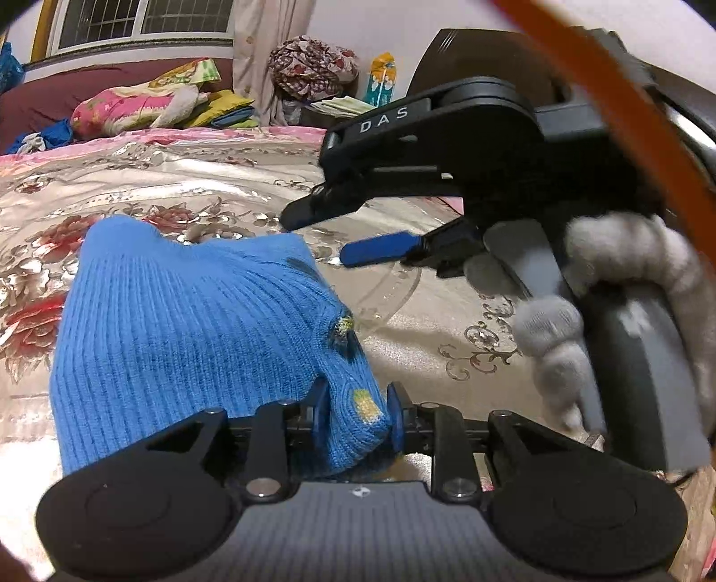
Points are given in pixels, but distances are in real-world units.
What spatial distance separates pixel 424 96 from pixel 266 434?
0.386ft

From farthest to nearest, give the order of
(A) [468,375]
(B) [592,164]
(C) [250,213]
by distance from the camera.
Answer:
(C) [250,213]
(A) [468,375]
(B) [592,164]

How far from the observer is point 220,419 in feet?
0.284

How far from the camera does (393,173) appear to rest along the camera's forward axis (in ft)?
0.416

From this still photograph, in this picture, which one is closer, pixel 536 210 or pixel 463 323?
pixel 536 210

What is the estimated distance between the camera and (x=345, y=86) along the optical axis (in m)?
1.657

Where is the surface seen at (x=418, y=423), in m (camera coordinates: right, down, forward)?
(0.018, 0.036, 0.101)

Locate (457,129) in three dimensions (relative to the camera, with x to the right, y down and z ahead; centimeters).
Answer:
(3.2, -6.0, 9.5)

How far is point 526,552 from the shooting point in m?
0.039

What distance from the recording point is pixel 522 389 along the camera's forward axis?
237 millimetres

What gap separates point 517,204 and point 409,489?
11.0 centimetres

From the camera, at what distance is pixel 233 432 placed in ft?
0.296

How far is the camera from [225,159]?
0.573 metres

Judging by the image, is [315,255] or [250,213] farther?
[250,213]

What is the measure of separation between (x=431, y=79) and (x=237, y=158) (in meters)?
1.016

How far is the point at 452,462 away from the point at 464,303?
0.269 m

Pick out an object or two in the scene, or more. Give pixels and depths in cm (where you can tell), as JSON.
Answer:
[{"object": "floral bedspread", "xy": [447, 323], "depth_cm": 28.6}, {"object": "blue knitted garment", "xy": [188, 323]}]

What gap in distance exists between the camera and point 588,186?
9.7 centimetres
